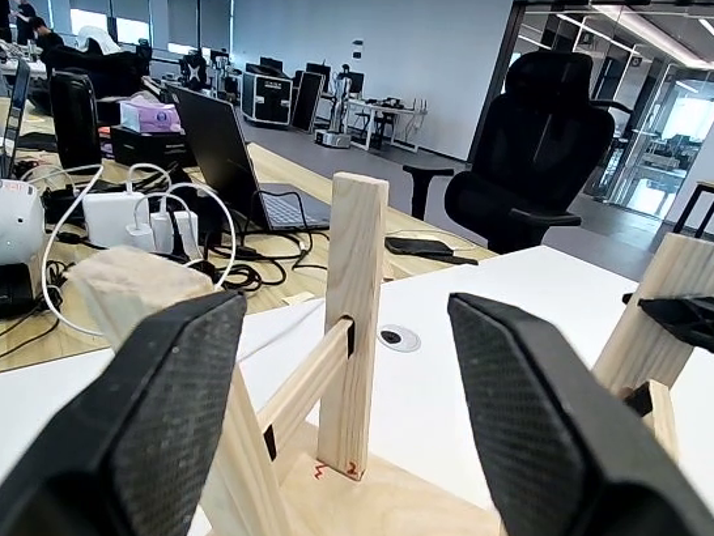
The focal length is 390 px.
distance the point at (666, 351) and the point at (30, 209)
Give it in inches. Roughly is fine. 25 in
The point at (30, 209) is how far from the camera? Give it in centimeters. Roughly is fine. 47 cm
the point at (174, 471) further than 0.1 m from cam No
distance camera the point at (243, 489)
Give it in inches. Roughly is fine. 5 in
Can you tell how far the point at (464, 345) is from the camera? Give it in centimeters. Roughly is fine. 9 cm
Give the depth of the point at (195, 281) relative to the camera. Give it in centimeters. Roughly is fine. 10 cm
